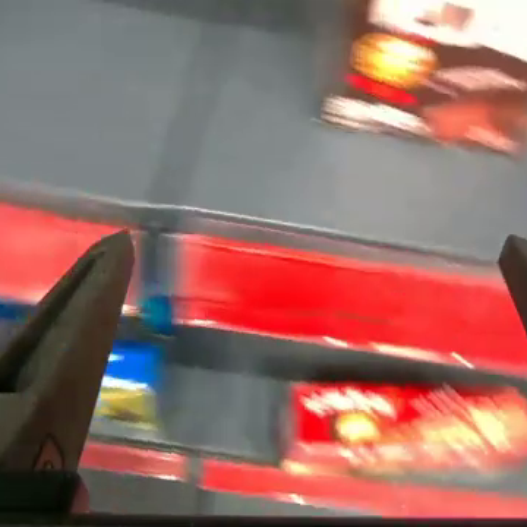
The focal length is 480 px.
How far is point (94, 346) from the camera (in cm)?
9.6
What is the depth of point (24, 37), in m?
0.224
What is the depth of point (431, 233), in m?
0.195
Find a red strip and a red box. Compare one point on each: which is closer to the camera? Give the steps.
Red strip: at (381, 498), depth ≈ 49.6 cm
Red box: at (371, 429), depth ≈ 44.3 cm
Comparison: 44.3 < 49.6
Answer: red box
